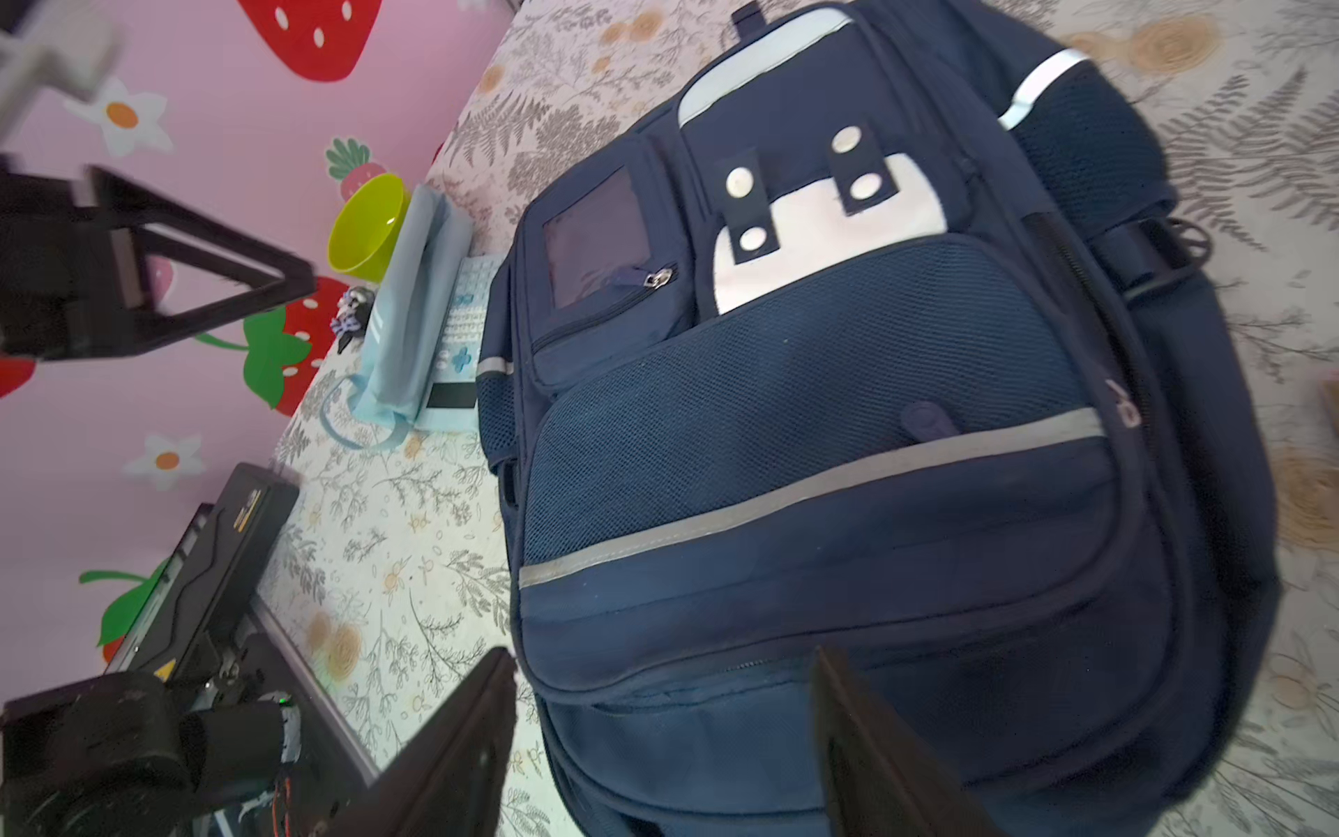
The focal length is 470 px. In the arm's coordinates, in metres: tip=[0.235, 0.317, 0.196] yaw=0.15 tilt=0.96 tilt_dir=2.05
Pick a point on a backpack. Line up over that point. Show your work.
Backpack: at (867, 402)
Spot straight below the gripper: (750, 657)
Gap right in the picture ≈ 0.050 m
Gap up in the picture ≈ 0.081 m
Picture right, in the arm's axes = (cos(yaw), sin(yaw)) = (cos(0.15), sin(0.15)) = (0.989, 0.149)
Picture up, in the arm's axes = (-sin(yaw), cos(yaw)) = (-0.149, 0.989)
Move = gap right * picture right + gap up * picture up = 0.050 * (0.989, 0.149) + 0.081 * (-0.149, 0.989) = (0.037, 0.088) m
New position = tip + move = (0.235, 0.317) + (0.037, 0.088) = (0.272, 0.405) m
Distance to move = sqrt(0.037^2 + 0.088^2) = 0.095 m
Lined up before moving (within 0.02 m)? 0.095 >= 0.02, so no
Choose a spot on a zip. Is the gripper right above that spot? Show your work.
Zip: at (662, 277)
Spot straight below the gripper: (750, 657)
Gap right in the picture ≈ -0.049 m
Gap up in the picture ≈ 0.193 m
Picture right, in the arm's axes = (cos(yaw), sin(yaw)) = (cos(0.15), sin(0.15)) = (0.989, 0.149)
Picture up, in the arm's axes = (-sin(yaw), cos(yaw)) = (-0.149, 0.989)
Move = gap right * picture right + gap up * picture up = -0.049 * (0.989, 0.149) + 0.193 * (-0.149, 0.989) = (-0.077, 0.184) m
New position = tip + move = (0.235, 0.317) + (-0.077, 0.184) = (0.158, 0.501) m
Distance to move = sqrt((-0.077)^2 + 0.184^2) = 0.199 m
Lined up (within 0.02 m)? 0.199 >= 0.02, so no
